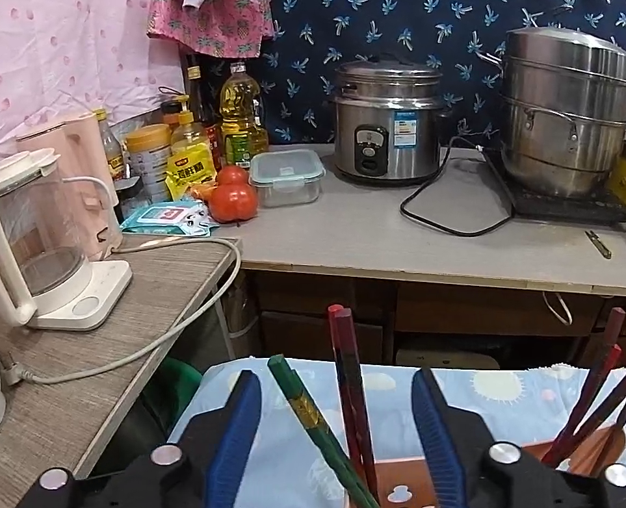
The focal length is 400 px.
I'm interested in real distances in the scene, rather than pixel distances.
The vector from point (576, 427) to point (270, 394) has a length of 32.1 centimeters.
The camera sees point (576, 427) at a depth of 17.8 centimeters.
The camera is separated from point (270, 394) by 42.2 centimeters.
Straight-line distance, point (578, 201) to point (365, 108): 47.1 centimeters.
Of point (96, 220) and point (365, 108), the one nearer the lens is point (96, 220).
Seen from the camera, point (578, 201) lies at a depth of 66.0 centimeters.
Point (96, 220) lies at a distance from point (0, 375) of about 30.7 centimeters.
